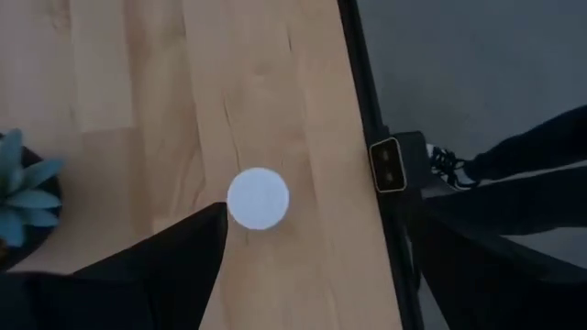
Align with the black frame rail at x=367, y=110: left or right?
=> right
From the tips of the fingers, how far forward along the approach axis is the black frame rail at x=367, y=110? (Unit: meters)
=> 0.195
